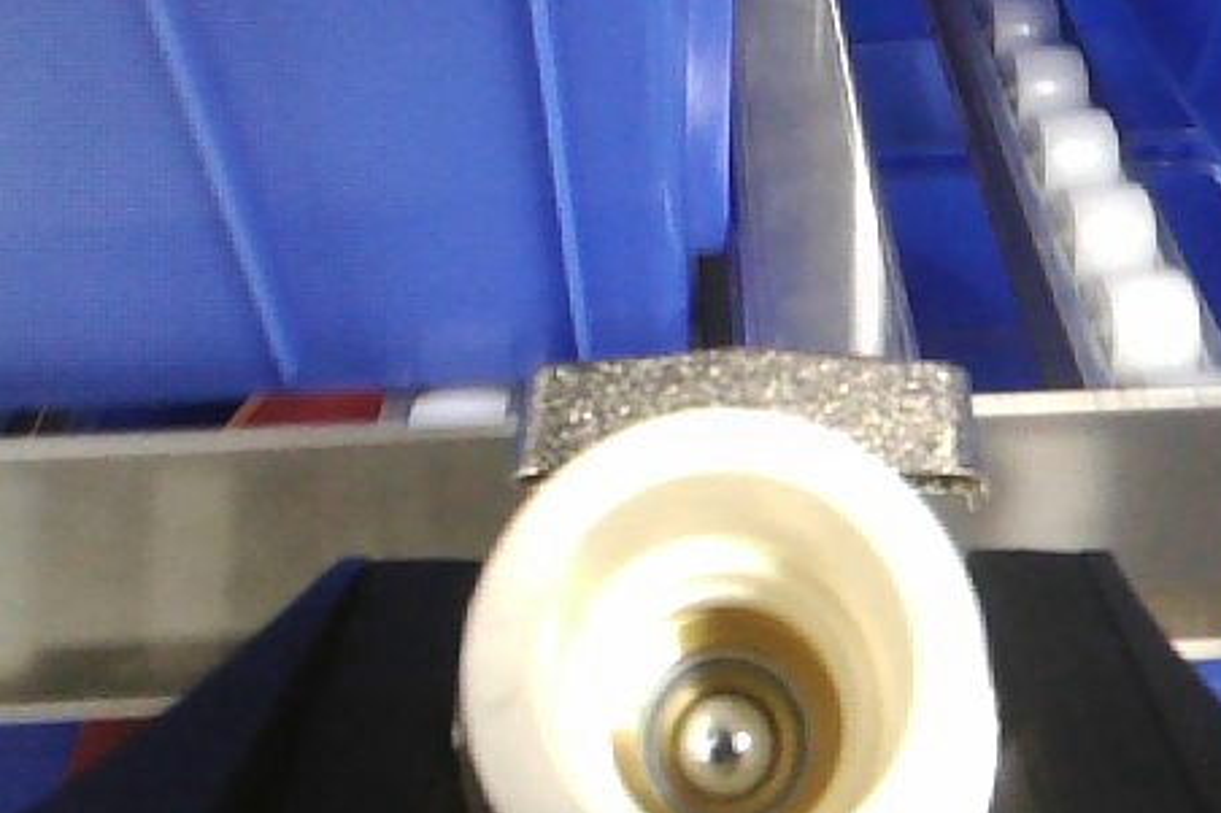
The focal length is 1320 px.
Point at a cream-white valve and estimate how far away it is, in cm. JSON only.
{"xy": [728, 482], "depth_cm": 9.4}
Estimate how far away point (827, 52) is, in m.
0.390
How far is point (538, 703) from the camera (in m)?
0.085
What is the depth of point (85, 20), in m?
0.229
